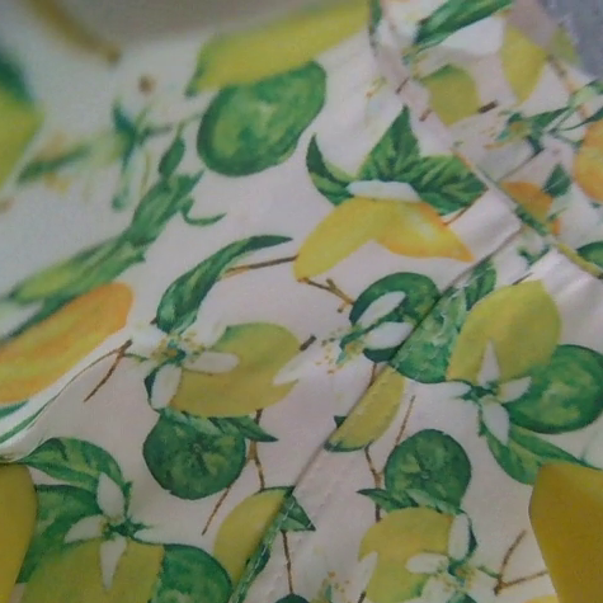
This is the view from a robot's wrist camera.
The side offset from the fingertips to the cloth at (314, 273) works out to 0.6 cm to the right.
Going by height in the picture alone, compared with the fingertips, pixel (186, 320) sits higher.
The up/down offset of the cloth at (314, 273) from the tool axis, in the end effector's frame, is 3.5 cm up.
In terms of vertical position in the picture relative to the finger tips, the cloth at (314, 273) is further up.
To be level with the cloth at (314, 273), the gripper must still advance 2.3 cm.
